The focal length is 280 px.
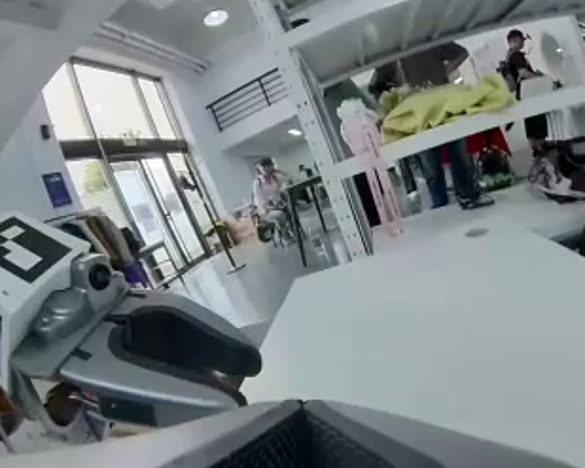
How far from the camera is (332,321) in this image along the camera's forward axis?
54.4 centimetres

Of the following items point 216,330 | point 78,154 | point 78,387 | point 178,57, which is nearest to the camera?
point 78,387

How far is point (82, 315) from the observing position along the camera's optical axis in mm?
146

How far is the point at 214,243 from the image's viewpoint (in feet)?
19.633

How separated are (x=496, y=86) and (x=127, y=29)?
5979 millimetres

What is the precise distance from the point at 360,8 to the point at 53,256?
924 mm

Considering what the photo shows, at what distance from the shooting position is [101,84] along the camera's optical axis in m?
4.539

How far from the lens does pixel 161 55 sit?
543.2 cm

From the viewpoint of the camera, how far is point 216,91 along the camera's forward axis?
21.924 feet

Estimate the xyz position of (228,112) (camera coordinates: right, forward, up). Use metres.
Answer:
(-1.611, 6.849, 3.051)

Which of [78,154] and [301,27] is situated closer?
[301,27]

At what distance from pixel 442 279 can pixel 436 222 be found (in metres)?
0.687

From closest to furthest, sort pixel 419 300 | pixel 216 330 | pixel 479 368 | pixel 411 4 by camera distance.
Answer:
pixel 216 330 → pixel 479 368 → pixel 419 300 → pixel 411 4

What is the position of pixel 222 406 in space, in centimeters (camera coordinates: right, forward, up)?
(-3.5, 12.4, -8.5)

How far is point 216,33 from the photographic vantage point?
5.818 metres

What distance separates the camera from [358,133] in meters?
0.820

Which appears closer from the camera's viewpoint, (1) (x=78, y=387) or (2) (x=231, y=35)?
(1) (x=78, y=387)

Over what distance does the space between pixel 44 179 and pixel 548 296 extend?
4.487 meters

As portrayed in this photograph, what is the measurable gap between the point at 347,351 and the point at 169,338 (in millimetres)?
321

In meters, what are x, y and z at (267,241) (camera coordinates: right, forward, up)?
(-0.395, 4.544, -0.118)

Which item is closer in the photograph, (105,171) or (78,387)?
(78,387)

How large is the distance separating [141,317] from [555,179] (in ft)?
4.299

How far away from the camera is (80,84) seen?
4.085 meters
